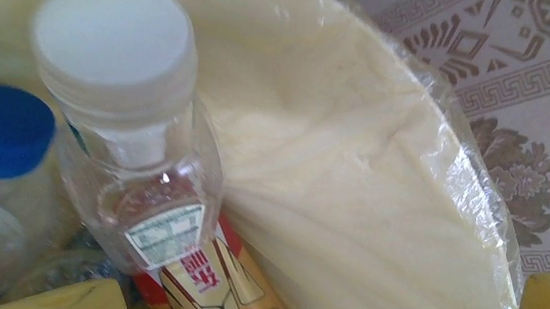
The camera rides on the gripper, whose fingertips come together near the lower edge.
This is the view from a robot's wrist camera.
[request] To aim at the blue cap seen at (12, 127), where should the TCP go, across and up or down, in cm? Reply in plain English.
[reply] Just 10.5 centimeters to the left and 1.9 centimeters up.
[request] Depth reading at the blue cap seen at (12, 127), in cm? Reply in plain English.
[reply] Roughly 13.5 centimeters.
